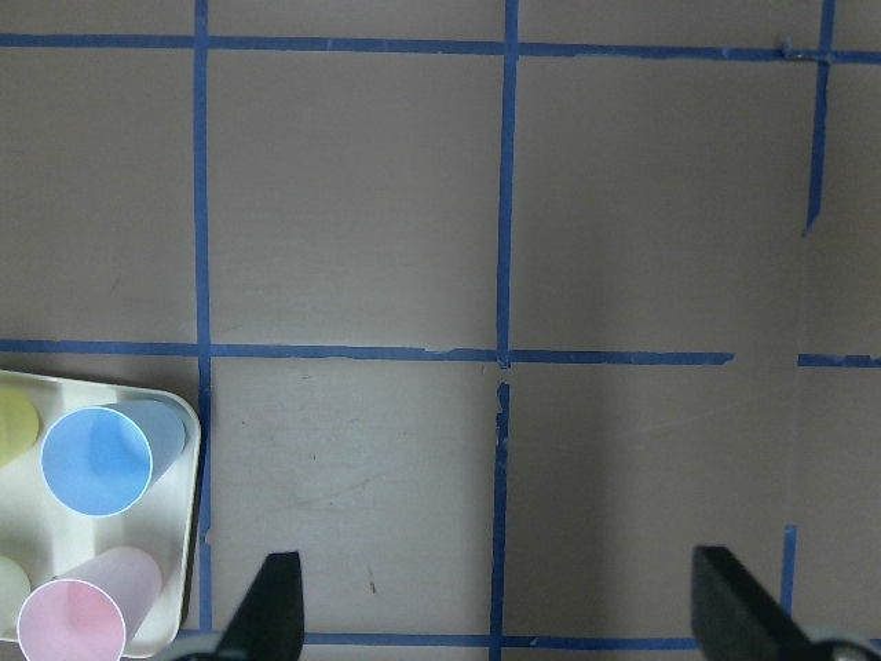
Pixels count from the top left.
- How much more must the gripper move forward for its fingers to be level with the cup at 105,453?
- Approximately 12.4 inches
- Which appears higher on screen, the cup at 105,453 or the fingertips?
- The cup at 105,453
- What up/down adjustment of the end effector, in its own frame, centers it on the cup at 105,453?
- Down: 2.8 inches
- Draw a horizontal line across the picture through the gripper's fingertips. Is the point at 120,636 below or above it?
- Below
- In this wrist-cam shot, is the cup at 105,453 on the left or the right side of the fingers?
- Left
